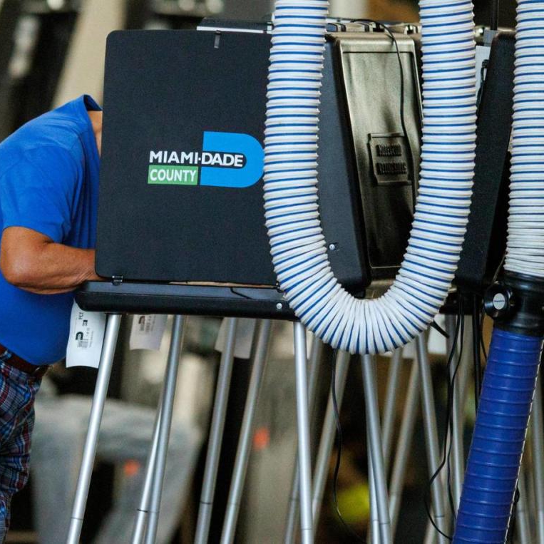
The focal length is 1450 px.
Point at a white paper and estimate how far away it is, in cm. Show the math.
Pixel: (85, 338)
Endpoints: (82, 366), (88, 311)
Size in pixels = sqrt((88 - 82)^2 + (366 - 311)^2) = 55 px
Actual size ≈ 13.4 cm
Distance from the camera = focal length * actual size / size in pixels = 1450 * 13.4 / 55 = 353.3 cm
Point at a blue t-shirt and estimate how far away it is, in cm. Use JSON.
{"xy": [30, 201], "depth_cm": 374.8}
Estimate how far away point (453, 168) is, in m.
3.147
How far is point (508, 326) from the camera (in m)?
3.254
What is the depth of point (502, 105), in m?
3.437
